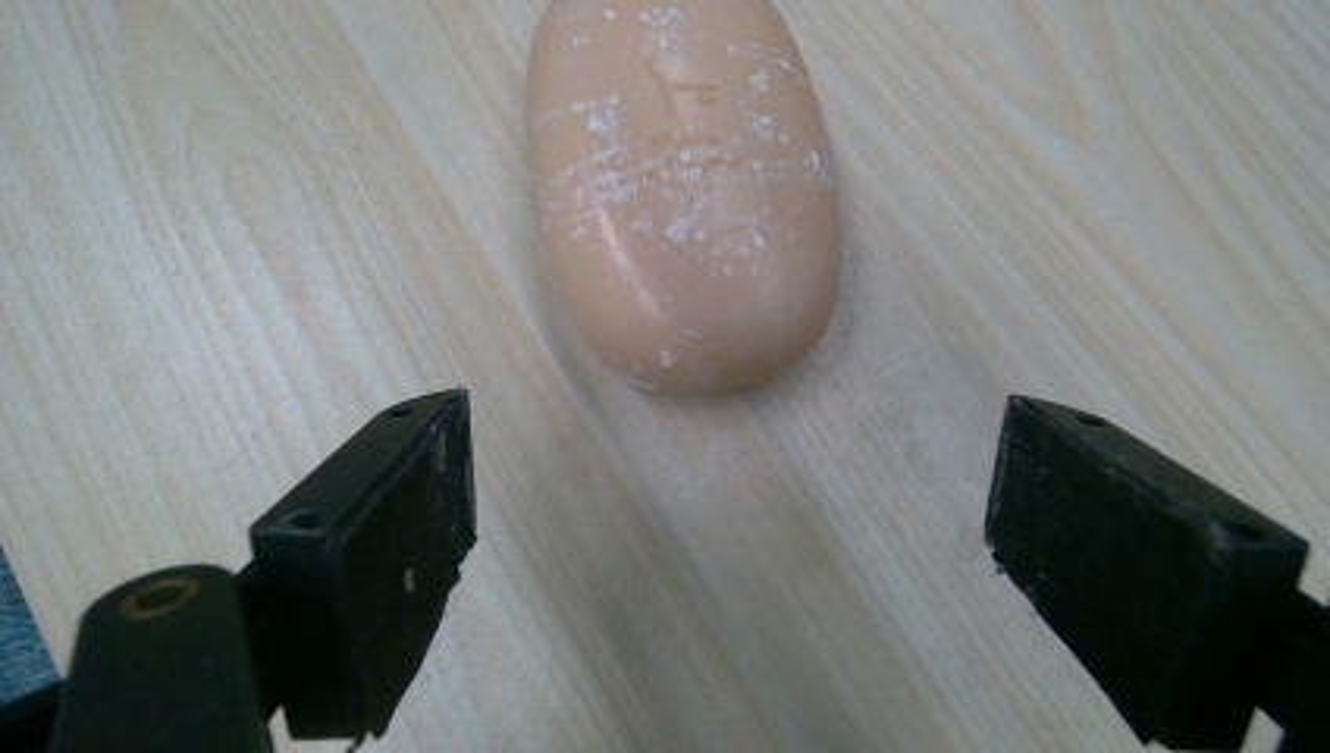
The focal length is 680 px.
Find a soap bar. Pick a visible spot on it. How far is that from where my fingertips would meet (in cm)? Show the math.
Where the fingertips would meet: pixel (717, 428), depth ≈ 11.2 cm
Soap bar: pixel (682, 177), depth ≈ 12.1 cm
Forward = object depth − fingertip depth = 12.1 − 11.2 = 0.9 cm
Right of the fingertips ≈ -0.5 cm
Down from the fingertips ≈ -4.4 cm
Distance = √(forward² + right² + down²) = √(0.9² + (-0.5)² + (-4.4)²) = 4.5 cm
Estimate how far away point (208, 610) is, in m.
0.059
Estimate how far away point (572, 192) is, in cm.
12.3
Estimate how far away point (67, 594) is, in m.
0.131
